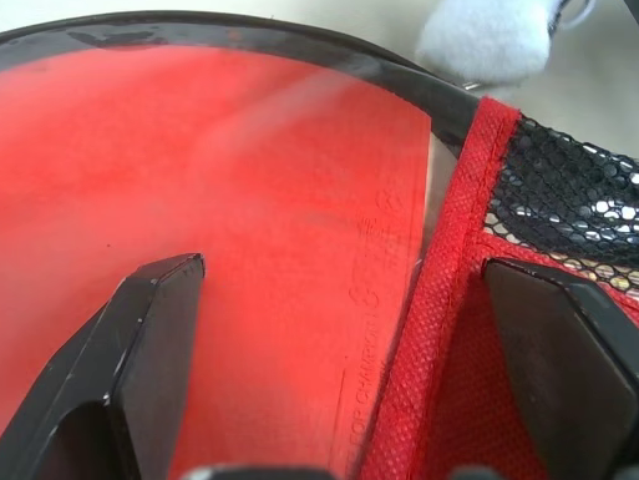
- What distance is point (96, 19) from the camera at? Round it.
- Looks like 15 centimetres.
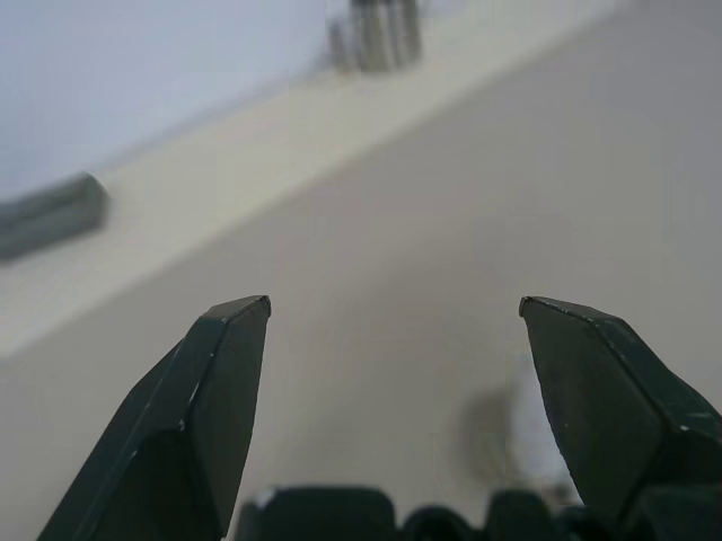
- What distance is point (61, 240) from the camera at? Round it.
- Looks like 41 centimetres.
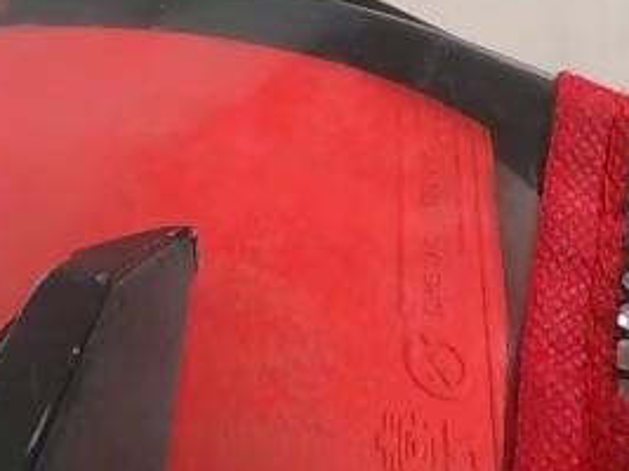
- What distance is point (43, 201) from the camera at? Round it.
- Looks like 12 centimetres.
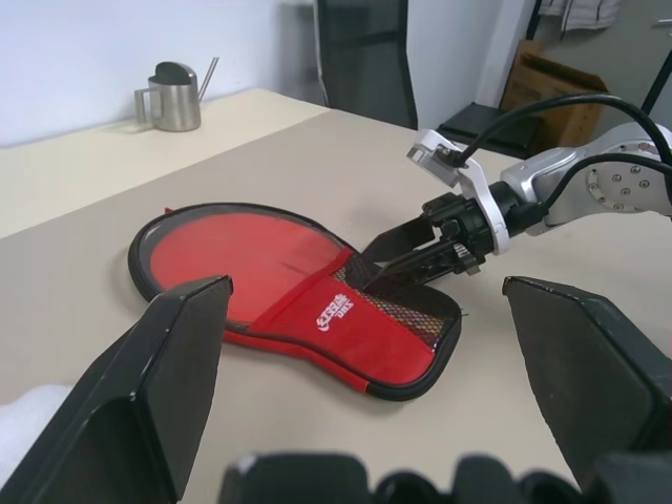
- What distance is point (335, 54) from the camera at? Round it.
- Looks like 89 centimetres.
